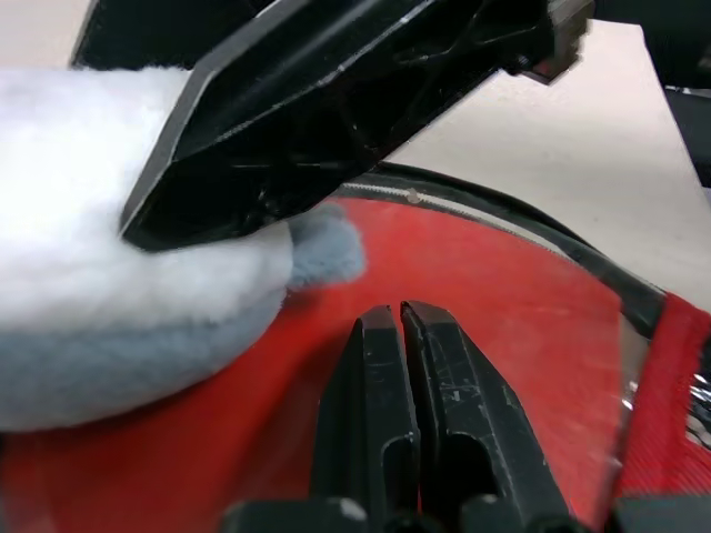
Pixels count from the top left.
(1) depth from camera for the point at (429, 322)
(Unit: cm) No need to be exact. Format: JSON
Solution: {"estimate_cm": 8}
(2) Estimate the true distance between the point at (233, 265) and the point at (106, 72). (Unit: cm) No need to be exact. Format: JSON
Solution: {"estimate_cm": 4}
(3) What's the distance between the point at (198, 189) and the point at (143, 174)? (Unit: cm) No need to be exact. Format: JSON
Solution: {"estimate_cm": 1}
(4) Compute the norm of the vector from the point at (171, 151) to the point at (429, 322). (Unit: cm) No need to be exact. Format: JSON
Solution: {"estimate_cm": 5}
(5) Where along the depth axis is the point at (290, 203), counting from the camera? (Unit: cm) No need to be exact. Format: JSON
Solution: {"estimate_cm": 7}
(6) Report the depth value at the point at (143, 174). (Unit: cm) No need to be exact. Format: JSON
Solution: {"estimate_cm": 7}
